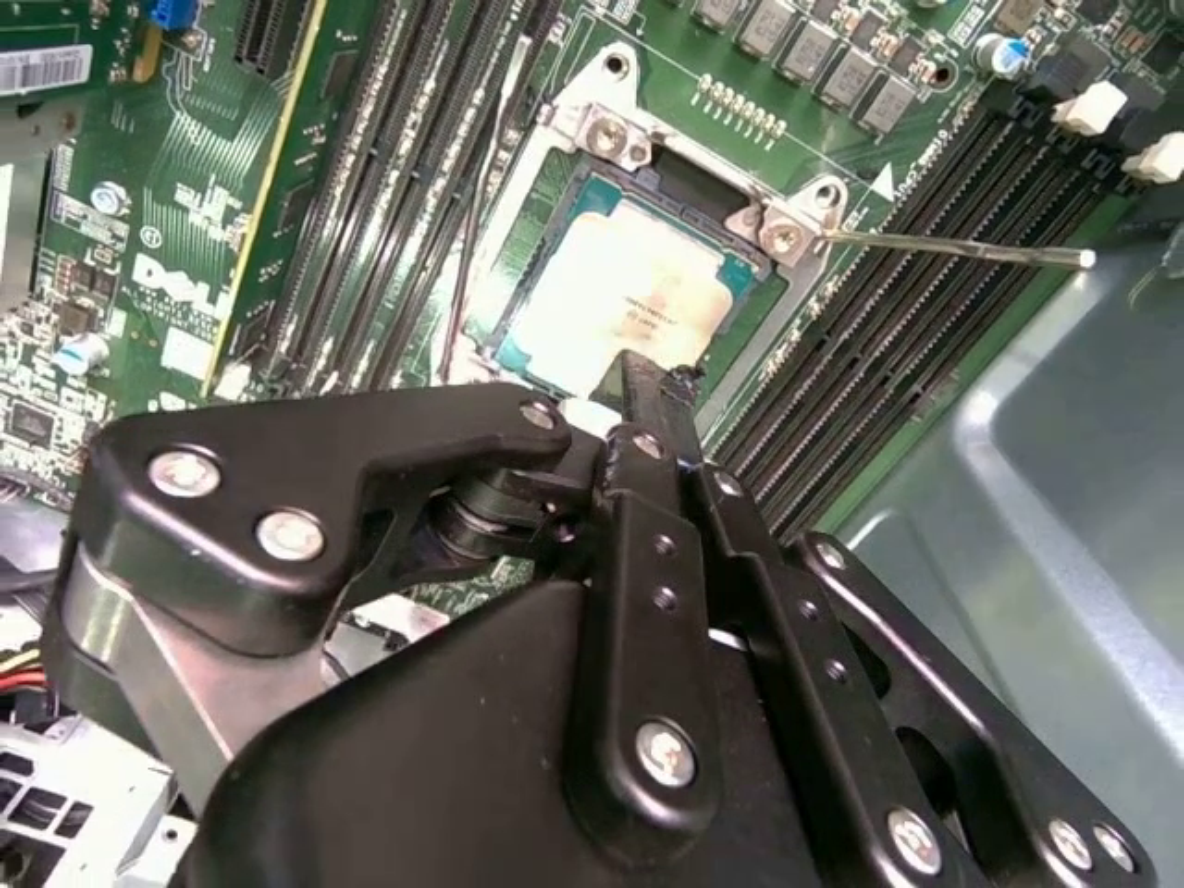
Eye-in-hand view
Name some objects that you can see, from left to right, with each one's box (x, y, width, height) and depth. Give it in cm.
- green motherboard: [0, 0, 1184, 535]; 17.4 cm
- green circuit board: [0, 0, 1178, 498]; 17.4 cm
- silver cylindrical capacitor: [52, 333, 57, 44]; 18.8 cm
- black memory slot: [261, 0, 166, 376]; 15.2 cm
- black memory slot: [290, 0, 169, 390]; 15.4 cm
- black memory slot: [337, 0, 179, 388]; 15.9 cm
- black memory slot: [718, 113, 285, 359]; 17.2 cm
- black memory slot: [742, 141, 292, 359]; 17.5 cm
- black memory slot: [762, 163, 311, 361]; 17.9 cm
- black memory slot: [775, 192, 324, 350]; 19.9 cm
- silver cylindrical capacitor: [973, 33, 57, 47]; 14.5 cm
- white plastic connector: [1053, 81, 74, 56]; 14.0 cm
- white plastic connector: [1123, 131, 61, 54]; 14.5 cm

